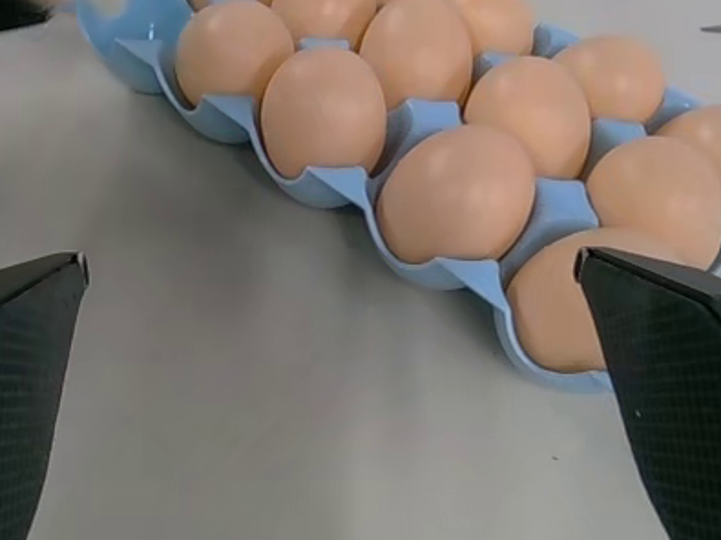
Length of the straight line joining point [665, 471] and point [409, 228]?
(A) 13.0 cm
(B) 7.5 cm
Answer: (A)
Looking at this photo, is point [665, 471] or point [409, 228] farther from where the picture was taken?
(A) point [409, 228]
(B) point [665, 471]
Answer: (A)
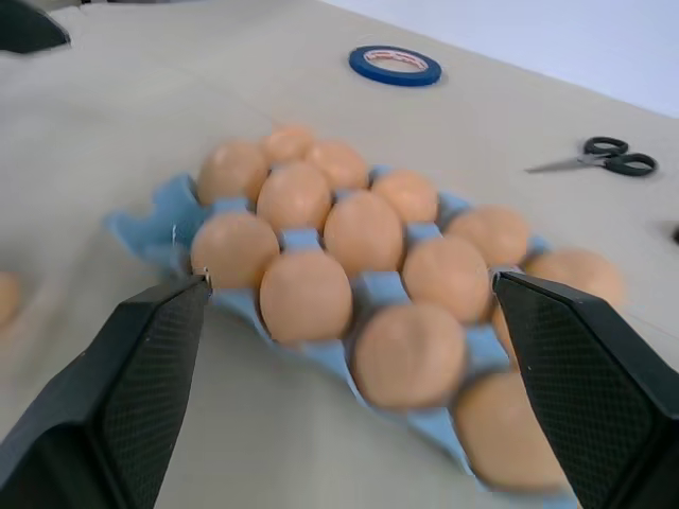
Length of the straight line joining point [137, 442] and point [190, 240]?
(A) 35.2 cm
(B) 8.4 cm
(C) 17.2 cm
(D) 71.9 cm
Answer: (C)
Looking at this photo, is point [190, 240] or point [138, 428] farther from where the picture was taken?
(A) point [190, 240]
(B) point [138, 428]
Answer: (A)
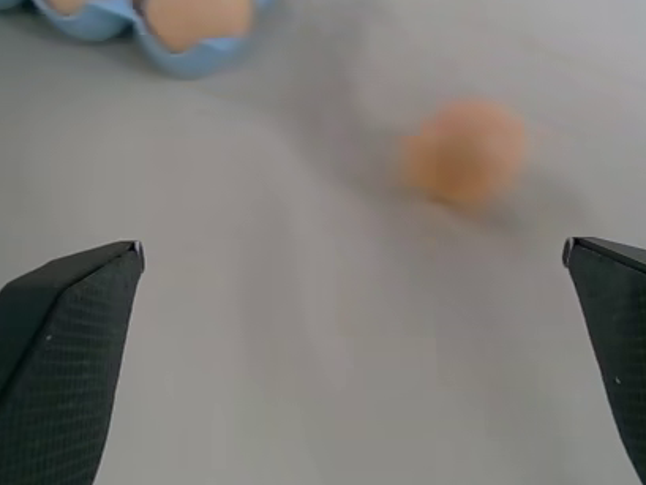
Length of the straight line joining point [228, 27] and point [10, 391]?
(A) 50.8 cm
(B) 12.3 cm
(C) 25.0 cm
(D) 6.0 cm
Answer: (C)
